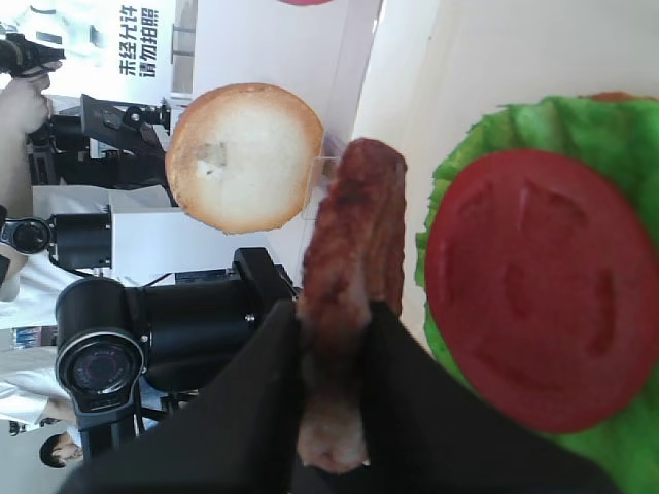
The surface at (167, 82) appears at a camera distance of 9.4 ft.
As far as I can tell, the surface at (280, 350) is 0.3 ft from the camera.
Of the surface at (140, 102) and the surface at (51, 175), the one sitting further away is the surface at (140, 102).
From the lens, the surface at (438, 357) is about 0.6 ft away.
